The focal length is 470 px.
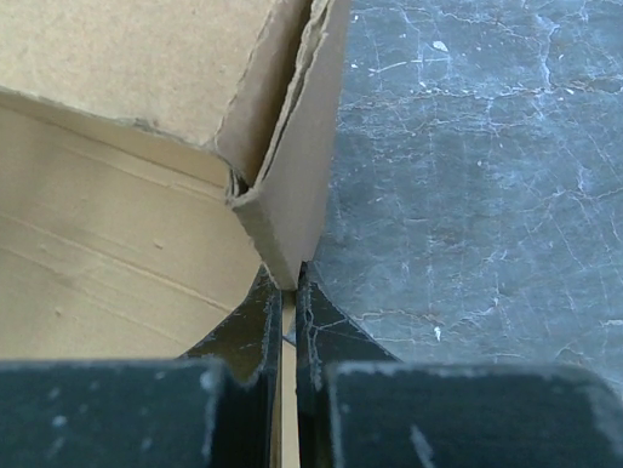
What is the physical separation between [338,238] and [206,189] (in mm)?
73

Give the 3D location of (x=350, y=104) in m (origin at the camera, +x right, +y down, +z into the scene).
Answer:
(0.022, -0.073, 0.265)

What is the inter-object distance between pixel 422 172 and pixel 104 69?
0.205m

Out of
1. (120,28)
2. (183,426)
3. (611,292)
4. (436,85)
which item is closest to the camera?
(183,426)

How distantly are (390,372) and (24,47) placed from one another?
0.075 metres

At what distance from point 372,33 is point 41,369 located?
27.9 centimetres

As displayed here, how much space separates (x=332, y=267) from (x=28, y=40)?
0.187m

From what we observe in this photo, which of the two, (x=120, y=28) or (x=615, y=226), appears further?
(x=615, y=226)

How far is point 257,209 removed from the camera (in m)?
0.080

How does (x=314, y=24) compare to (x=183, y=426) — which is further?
(x=314, y=24)

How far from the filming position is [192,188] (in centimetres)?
24.3

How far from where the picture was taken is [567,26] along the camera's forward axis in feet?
0.883

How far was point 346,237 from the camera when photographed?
248 millimetres

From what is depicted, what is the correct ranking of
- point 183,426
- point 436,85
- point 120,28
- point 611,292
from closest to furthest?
point 183,426
point 120,28
point 611,292
point 436,85

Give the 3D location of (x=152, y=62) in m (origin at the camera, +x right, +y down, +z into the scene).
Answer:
(-0.024, -0.026, 0.071)

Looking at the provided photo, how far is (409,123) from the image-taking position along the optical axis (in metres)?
0.261

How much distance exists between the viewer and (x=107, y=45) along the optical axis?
72 millimetres

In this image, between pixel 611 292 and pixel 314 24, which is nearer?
pixel 314 24

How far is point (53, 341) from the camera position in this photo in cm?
23.9

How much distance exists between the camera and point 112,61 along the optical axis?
7.1 cm

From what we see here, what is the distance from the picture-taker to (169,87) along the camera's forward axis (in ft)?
0.226

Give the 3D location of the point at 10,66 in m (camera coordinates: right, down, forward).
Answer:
(-0.047, -0.026, 0.071)

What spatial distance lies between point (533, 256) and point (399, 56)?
13.2cm
